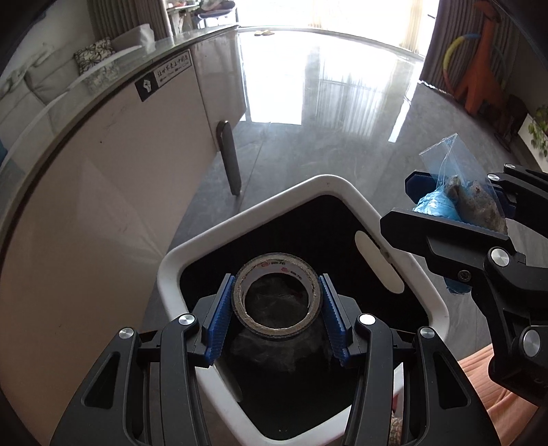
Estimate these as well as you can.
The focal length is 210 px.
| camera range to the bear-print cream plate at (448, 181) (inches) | No bear-print cream plate in this image. |
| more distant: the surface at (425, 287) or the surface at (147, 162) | surface at (147, 162) |
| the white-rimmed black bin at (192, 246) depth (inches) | 6.7 |
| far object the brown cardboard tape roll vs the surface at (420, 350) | brown cardboard tape roll |
